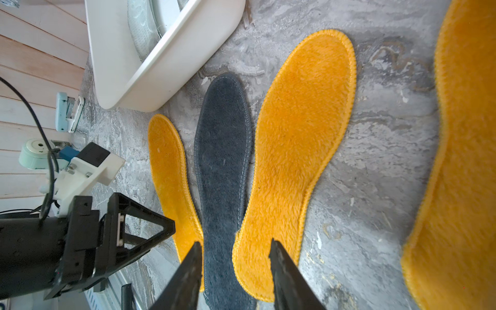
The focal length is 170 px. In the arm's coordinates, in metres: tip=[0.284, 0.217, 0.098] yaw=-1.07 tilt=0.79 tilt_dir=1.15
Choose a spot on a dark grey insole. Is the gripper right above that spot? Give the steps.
Dark grey insole: at (223, 160)
Where the gripper would land: (282, 222)
Gap right in the image ~ -0.070 m
Gap up in the image ~ 0.056 m
Image right, in the arm's axes = (cos(yaw), sin(yaw)) = (cos(-1.07), sin(-1.07)) = (0.480, -0.877)
Image up, in the arm's axes = (-sin(yaw), cos(yaw)) = (0.877, 0.480)
Move = gap right * image right + gap up * image up = -0.070 * (0.480, -0.877) + 0.056 * (0.877, 0.480) = (0.016, 0.088) m
Goal = tip + move = (0.284, 0.217) + (0.016, 0.088) = (0.300, 0.305) m
Distance to move = sqrt(0.016**2 + 0.088**2) = 0.089 m
Lined up (within 0.02 m)? 0.089 >= 0.02, so no
